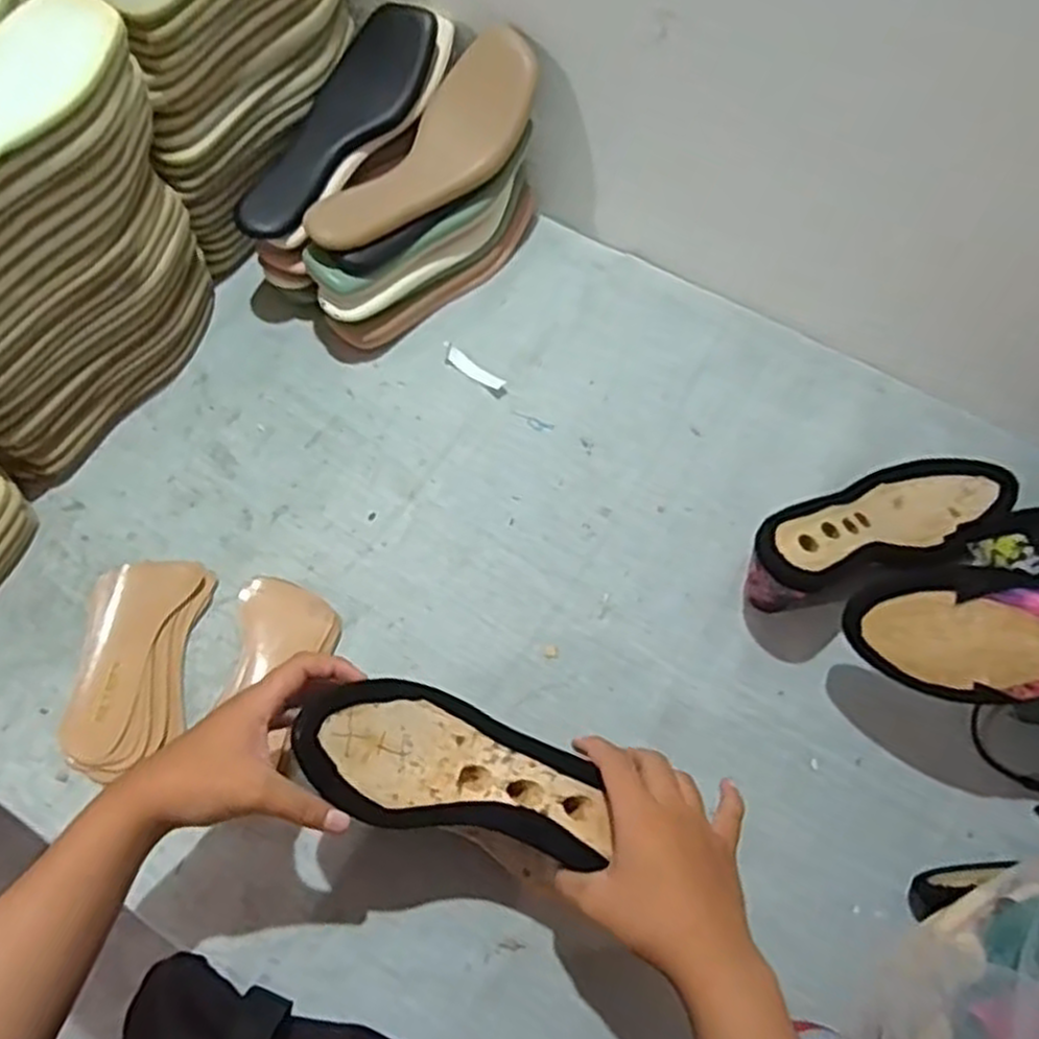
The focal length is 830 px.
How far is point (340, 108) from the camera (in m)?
0.676
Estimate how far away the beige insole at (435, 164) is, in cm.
67.1
